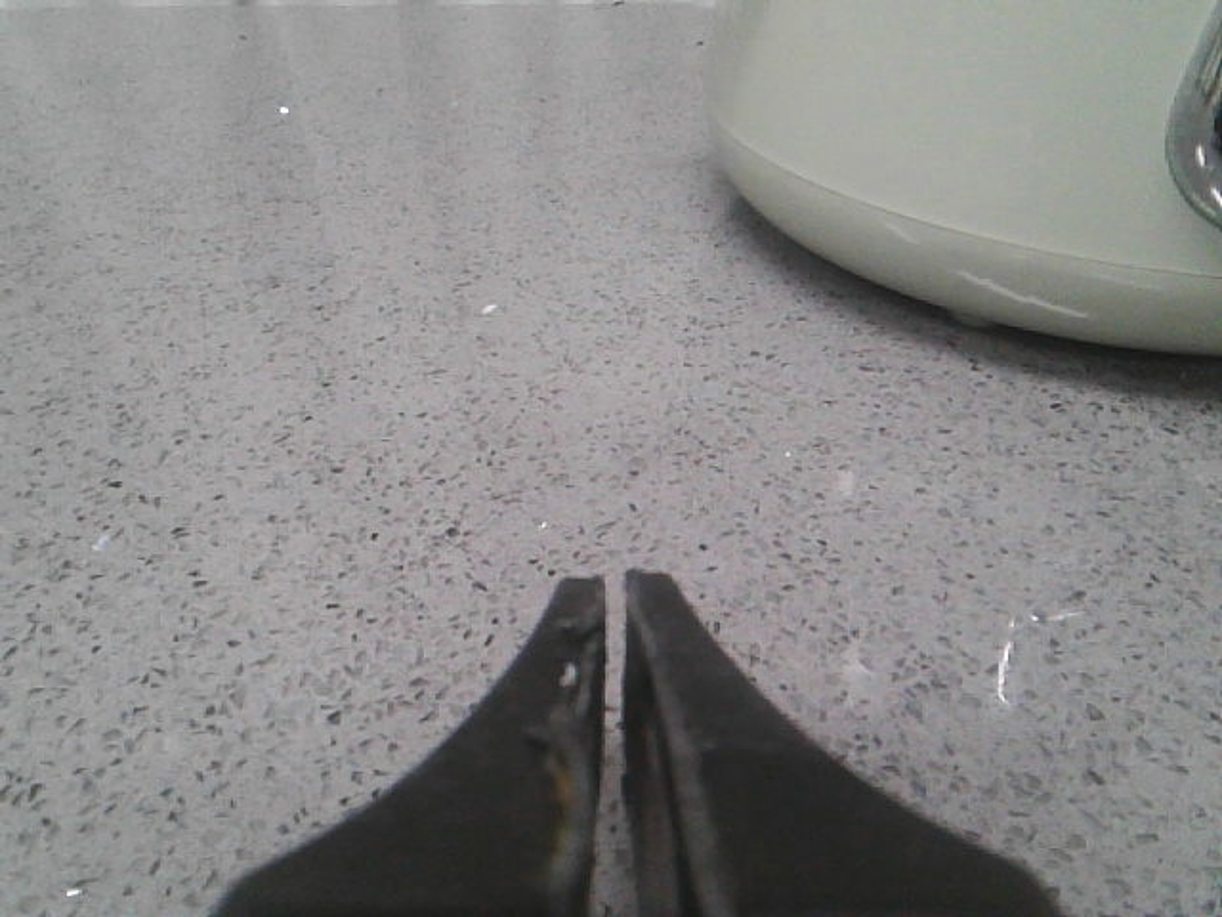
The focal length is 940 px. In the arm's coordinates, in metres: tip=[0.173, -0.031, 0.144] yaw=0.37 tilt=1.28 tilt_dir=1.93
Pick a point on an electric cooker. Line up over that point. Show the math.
Electric cooker: pixel (993, 172)
Where the gripper would land: (587, 859)
Gap right in the image ≈ 0.089 m
Gap up in the image ≈ 0.138 m
Image right, in the arm's axes = (cos(yaw), sin(yaw)) = (cos(0.37), sin(0.37)) = (0.932, 0.362)
Image up, in the arm's axes = (-sin(yaw), cos(yaw)) = (-0.362, 0.932)
Move = gap right · image right + gap up · image up = 0.089 · (0.932, 0.362) + 0.138 · (-0.362, 0.932) = (0.033, 0.161) m
Target = tip + move = (0.173, -0.031) + (0.033, 0.161) = (0.206, 0.130) m
Length of the move = √(0.033² + 0.161²) = 0.164 m
Lined up before moving (within 0.02 m)? 0.164 ≥ 0.02, so no
